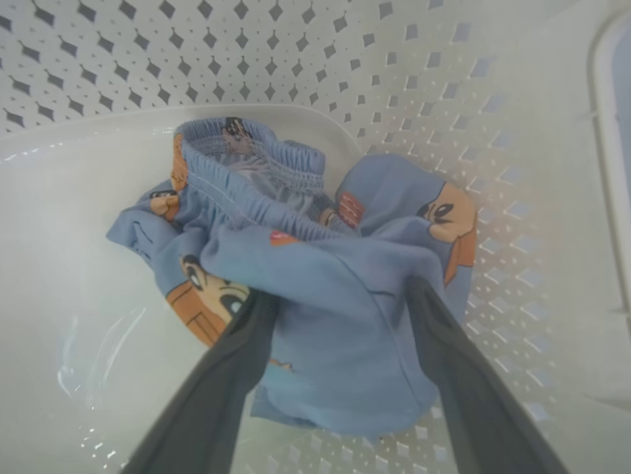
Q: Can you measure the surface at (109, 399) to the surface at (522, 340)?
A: 240 mm
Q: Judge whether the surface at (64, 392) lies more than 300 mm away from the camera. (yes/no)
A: No
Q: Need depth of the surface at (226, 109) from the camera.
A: 159 mm
